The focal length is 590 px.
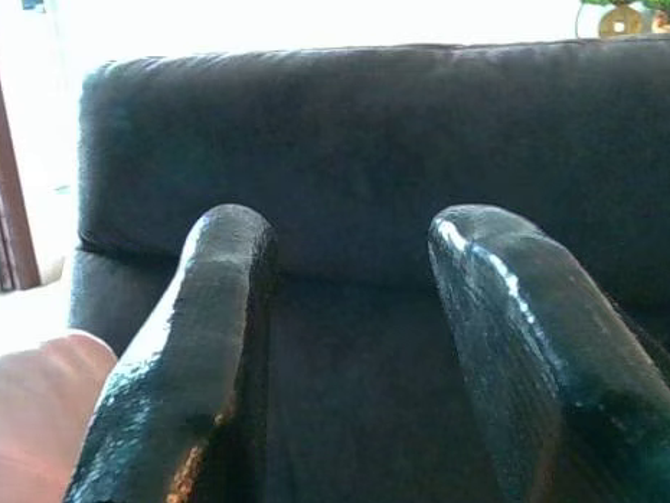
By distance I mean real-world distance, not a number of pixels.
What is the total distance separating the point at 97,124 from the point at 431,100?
0.315 metres

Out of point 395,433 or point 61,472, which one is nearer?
point 61,472

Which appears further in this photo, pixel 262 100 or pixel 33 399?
pixel 262 100

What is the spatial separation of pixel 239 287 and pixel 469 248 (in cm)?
3.3

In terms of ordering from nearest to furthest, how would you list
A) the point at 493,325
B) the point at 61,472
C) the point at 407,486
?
the point at 493,325
the point at 61,472
the point at 407,486

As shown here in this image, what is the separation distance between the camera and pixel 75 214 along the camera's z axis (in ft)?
1.876

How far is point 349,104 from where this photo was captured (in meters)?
0.450

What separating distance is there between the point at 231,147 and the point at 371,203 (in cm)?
13.1

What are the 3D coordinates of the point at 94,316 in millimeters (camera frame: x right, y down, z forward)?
(-234, 63, 548)

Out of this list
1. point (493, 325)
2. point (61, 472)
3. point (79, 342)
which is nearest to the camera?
point (493, 325)

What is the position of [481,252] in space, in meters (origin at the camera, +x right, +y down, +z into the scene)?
(0.019, 0.000, 0.077)

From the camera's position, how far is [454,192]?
42.8 centimetres

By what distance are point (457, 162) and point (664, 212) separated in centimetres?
13.9

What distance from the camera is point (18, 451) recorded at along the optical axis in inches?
11.65

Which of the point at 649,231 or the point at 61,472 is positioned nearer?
the point at 61,472

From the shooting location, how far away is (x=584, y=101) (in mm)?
405

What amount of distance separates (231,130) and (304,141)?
0.225ft

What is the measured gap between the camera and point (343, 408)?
0.471 meters

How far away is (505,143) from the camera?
0.416m

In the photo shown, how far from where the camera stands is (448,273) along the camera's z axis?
90 mm

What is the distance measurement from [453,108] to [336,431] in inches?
10.58

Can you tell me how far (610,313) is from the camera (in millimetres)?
65

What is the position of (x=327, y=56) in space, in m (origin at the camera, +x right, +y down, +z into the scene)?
(-0.007, -0.160, 0.470)
